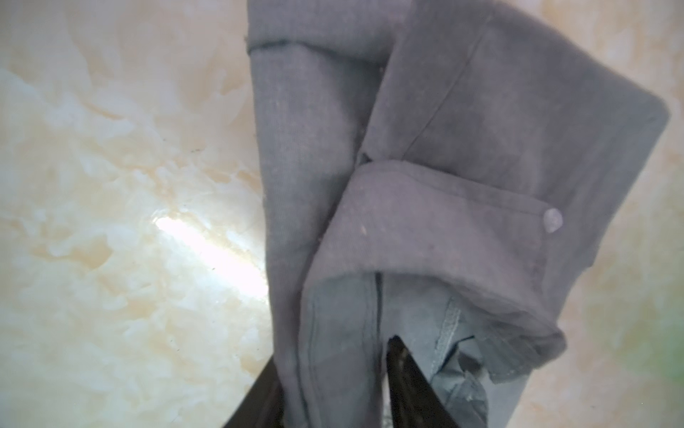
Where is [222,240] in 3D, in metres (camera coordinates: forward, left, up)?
(0.145, 0.071, -0.014)

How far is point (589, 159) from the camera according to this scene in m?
0.13

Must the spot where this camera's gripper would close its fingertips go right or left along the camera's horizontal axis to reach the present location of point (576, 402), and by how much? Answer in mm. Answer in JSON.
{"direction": "right", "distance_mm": 260}

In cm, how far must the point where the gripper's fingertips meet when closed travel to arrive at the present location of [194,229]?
10.5

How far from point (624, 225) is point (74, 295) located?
1.381 feet

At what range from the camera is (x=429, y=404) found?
6.1 cm

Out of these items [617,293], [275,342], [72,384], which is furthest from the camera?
[617,293]

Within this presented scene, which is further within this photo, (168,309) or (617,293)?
(617,293)

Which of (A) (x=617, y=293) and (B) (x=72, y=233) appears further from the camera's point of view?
(A) (x=617, y=293)

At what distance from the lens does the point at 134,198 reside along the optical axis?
131mm

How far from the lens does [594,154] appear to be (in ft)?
0.43

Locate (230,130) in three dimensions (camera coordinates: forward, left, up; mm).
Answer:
(134, 61, 44)

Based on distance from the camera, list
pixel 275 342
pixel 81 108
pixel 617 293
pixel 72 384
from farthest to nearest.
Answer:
1. pixel 617 293
2. pixel 72 384
3. pixel 81 108
4. pixel 275 342

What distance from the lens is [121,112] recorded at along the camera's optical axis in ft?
0.40

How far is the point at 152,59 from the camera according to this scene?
0.12m

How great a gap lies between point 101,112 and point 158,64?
0.04 meters

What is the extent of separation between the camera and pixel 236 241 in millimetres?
147

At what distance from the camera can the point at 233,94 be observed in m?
0.13

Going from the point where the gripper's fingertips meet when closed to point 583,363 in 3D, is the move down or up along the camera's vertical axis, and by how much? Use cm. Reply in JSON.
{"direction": "down", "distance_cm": 9.5}

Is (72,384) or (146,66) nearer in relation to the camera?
(146,66)

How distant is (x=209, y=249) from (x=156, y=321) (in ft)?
0.17

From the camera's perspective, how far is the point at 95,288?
0.444 feet

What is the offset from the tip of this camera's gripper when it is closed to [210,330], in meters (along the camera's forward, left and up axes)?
(0.061, 0.083, -0.019)

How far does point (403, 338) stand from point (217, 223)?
12.0cm

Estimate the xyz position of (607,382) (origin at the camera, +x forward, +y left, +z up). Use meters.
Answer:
(0.267, -0.300, -0.175)

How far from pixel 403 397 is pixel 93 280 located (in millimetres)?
171

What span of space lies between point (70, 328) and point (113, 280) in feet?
0.12
